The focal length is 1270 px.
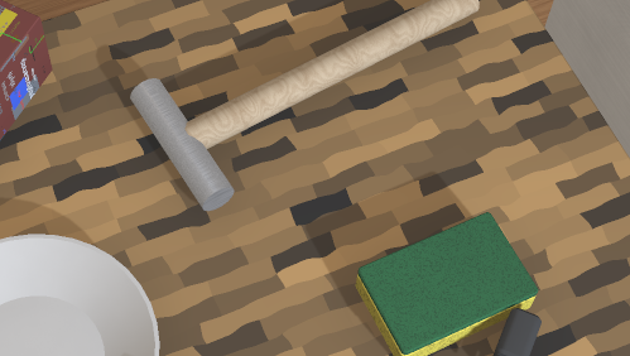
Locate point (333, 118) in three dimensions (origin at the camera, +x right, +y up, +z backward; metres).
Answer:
(0.015, 0.046, -0.982)

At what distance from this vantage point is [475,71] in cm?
101.0

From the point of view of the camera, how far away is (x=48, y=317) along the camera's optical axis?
34.91 inches

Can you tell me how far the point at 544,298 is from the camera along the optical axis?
0.916 metres

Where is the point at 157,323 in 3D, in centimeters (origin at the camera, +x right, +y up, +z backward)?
(-10.7, -9.9, -86.7)

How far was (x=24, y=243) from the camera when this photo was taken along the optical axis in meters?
0.893

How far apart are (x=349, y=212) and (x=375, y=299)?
0.288 feet

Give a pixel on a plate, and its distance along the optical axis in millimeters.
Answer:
(27, 349), 875 millimeters

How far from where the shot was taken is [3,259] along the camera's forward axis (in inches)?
35.09

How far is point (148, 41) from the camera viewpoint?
39.72 inches

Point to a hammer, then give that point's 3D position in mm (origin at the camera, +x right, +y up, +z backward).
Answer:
[282,92], at (-25, 65, -963)

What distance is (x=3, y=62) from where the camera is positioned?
2.981 feet

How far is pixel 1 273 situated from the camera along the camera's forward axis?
2.925ft

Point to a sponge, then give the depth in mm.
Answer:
(445, 288), 885 mm
